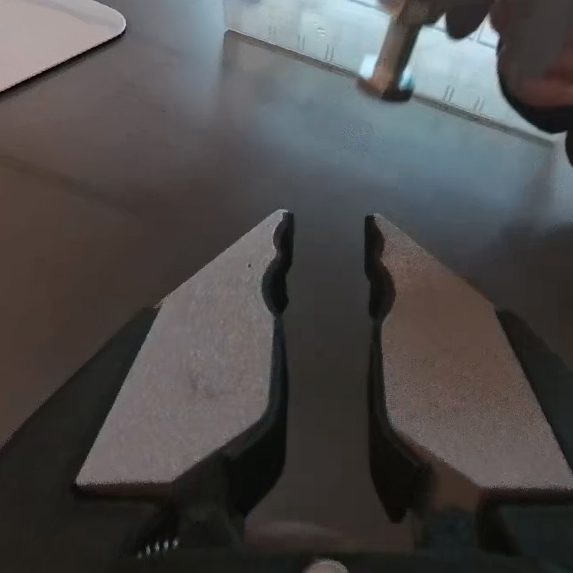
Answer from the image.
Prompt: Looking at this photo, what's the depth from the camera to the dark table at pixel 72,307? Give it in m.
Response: Approximately 0.204 meters.

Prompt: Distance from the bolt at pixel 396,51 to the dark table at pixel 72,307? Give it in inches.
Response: Approximately 6.2 inches.

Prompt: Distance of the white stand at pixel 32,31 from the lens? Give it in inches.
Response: Approximately 12.6 inches.

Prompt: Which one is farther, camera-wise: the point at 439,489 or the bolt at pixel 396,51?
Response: The bolt at pixel 396,51.

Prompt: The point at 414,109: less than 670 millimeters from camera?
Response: Yes.

